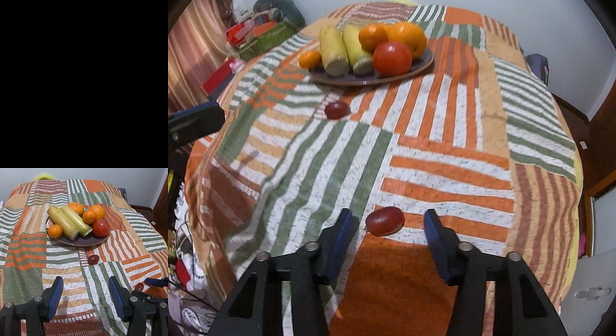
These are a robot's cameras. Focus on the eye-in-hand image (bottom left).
In this image, the depth of the plate at x=86, y=242 is roughly 264mm.
From the lens, pixel x=0, y=273 is about 178mm away.
As for pixel x=111, y=322 and pixel x=88, y=230, the farther away is pixel x=88, y=230.
